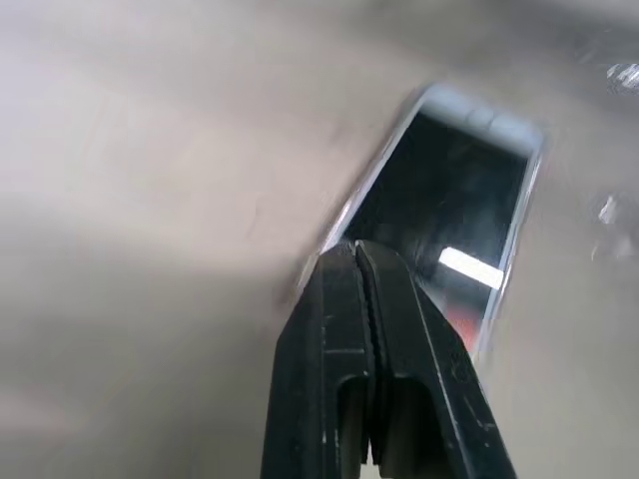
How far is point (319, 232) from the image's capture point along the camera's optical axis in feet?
0.415

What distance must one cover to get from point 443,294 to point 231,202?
0.073 m

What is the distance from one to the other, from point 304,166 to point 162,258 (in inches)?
2.25

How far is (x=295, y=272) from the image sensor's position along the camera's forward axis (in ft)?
0.382

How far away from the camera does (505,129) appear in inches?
6.52

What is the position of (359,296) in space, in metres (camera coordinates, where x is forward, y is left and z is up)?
(0.069, -0.007, -0.010)

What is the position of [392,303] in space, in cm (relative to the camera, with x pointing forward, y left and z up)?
(6.7, -1.2, -1.1)

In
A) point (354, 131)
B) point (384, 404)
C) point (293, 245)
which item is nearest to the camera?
point (384, 404)

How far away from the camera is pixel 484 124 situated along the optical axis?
0.542ft

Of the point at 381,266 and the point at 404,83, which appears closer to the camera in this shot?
the point at 381,266

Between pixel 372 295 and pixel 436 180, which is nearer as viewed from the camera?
pixel 372 295

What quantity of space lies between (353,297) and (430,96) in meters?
0.132

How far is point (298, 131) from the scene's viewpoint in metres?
0.147

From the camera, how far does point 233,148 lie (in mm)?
138

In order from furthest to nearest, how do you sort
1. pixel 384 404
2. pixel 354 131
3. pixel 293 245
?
pixel 354 131 > pixel 293 245 > pixel 384 404

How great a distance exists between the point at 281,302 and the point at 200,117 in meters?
0.079

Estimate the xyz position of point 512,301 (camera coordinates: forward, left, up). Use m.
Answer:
(0.122, -0.060, -0.019)

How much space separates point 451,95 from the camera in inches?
6.80

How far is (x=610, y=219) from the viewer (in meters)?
0.149

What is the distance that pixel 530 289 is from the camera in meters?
0.125

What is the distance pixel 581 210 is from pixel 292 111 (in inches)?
4.61

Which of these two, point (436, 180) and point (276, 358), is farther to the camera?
point (436, 180)

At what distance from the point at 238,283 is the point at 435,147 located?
0.311 feet
